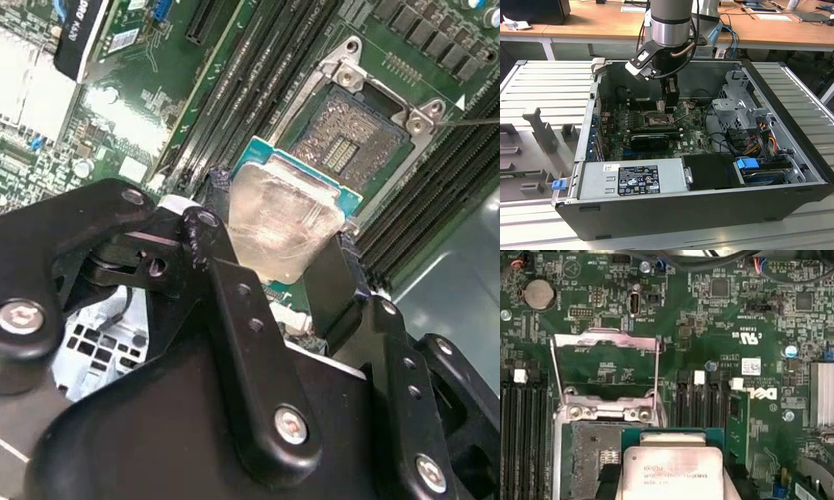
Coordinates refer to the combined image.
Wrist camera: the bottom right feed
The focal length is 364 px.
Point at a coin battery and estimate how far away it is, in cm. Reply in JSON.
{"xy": [537, 293], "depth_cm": 24.2}
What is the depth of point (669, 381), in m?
0.246
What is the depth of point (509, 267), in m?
0.227
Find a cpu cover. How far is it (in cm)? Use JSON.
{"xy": [607, 408], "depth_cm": 23.7}
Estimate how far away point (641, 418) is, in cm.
23.7
